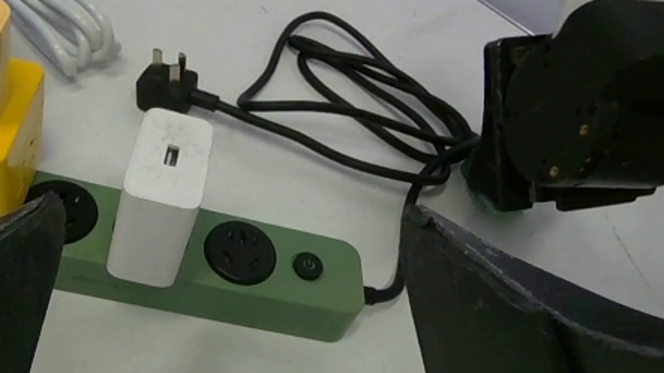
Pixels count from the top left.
Suppose the black three-pin plug doesn't move. Would the white charger have to travel farther from the camera or closer to the camera to reach it?

Farther

Where is the small button vertically in the frame compared to the white charger, up or down?

Down

Judging by the photo, are the gripper fingertips left of the black three-pin plug or right of it?

Right

To narrow the gripper's gap from the white charger, is a move to the left or to the right needed?

Left

Look at the green power strip: is the black three-pin plug to its left or its right in the photo?

Left

In this photo, which way must the white charger travel vertically to reach the green power strip: up or down?

Down

In the image, to move the green power strip to the black three-pin plug, is the direction down or up?

Up

Horizontally, relative to the white charger, is the small button left or right in the picture?

Right

